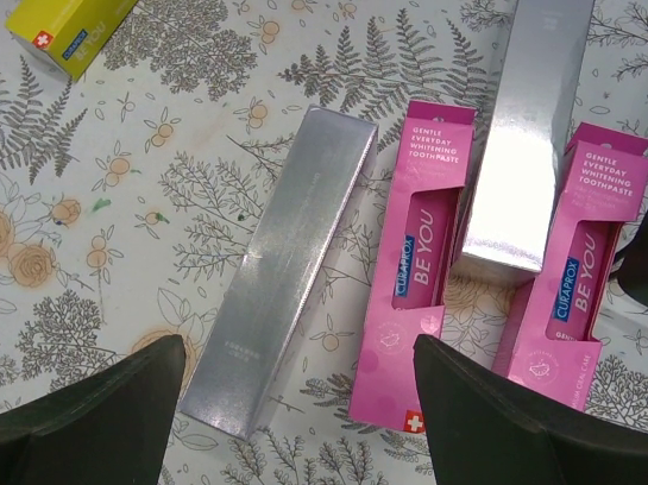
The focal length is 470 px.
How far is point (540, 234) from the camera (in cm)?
21.8
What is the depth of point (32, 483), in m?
0.07
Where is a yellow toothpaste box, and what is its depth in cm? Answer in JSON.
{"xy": [64, 30], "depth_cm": 28.0}
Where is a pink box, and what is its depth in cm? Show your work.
Location: (404, 309)
Edge pixels: (385, 425), (442, 104)
Size in pixels = √((442 − 385)² + (425 − 104)²) = 326 px
True size ≈ 17.1 cm
Depth = focal length × true size / size in pixels = 470 × 17.1 / 326 = 24.7 cm
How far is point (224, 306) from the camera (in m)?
0.22
